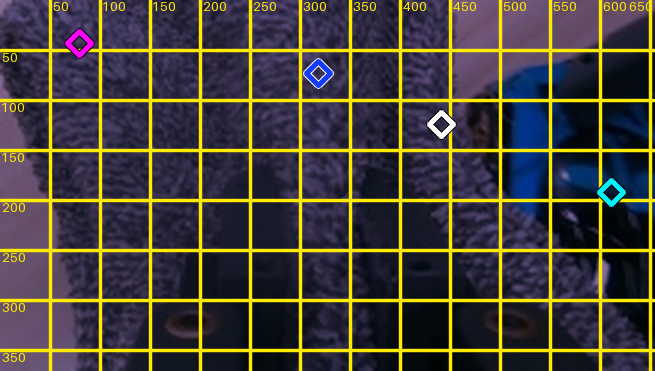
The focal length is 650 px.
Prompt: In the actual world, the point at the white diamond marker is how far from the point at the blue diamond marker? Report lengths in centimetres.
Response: 2.5 cm

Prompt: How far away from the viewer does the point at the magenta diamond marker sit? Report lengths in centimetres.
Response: 9.9 cm

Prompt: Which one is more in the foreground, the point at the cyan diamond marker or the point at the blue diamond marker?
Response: The point at the blue diamond marker

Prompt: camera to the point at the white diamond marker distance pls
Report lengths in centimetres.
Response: 10.5 cm

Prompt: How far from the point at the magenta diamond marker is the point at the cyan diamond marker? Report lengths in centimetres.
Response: 13.6 cm

